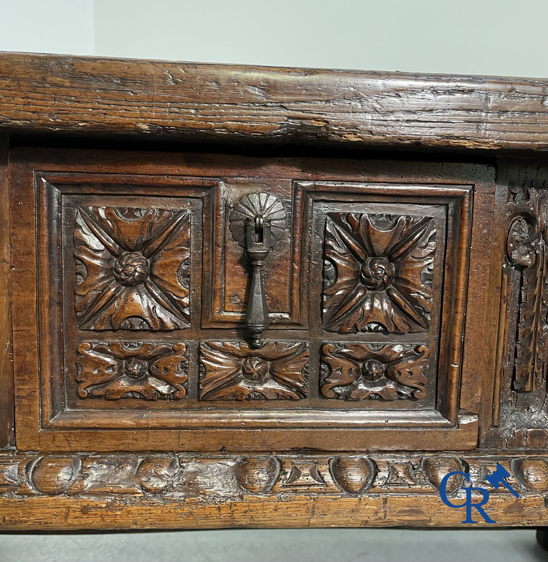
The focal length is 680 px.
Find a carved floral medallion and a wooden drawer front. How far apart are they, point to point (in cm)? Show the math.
Carved floral medallion: pixel (132, 268), depth ≈ 56.7 cm
Wooden drawer front: pixel (188, 300), depth ≈ 57.8 cm
Difference across the image ≈ 5.3 cm
Depth difference = 57.8 - 56.7 = 1.1 cm
Distance = √(difference across the image² + depth difference²) = √(5.3² + 1.1²) = 5.4 cm
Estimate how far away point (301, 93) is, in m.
0.53
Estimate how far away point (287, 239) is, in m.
0.58
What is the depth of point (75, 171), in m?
0.56
